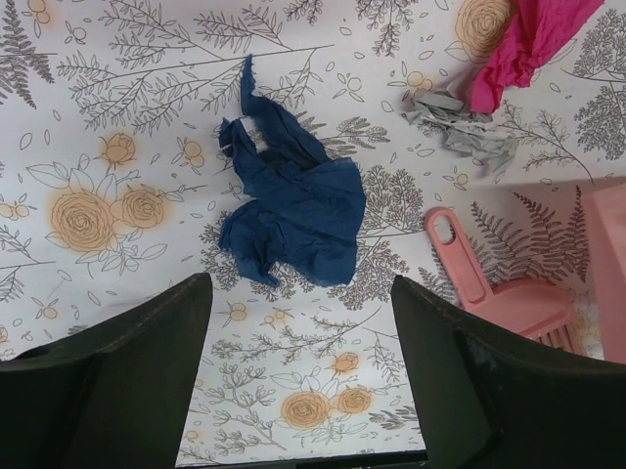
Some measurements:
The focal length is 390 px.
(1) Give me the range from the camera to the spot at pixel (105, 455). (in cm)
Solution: 7.7 centimetres from the camera.
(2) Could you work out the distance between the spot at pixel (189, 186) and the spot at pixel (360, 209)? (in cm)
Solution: Looks like 11.0 centimetres.
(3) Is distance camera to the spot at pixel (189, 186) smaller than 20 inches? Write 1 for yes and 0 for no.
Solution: 1
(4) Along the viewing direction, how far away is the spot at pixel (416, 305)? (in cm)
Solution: The spot at pixel (416, 305) sits about 12.0 centimetres away.
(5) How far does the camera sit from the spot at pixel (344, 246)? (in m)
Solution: The spot at pixel (344, 246) sits about 0.255 metres away.
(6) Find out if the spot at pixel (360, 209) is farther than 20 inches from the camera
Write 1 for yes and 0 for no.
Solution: 0
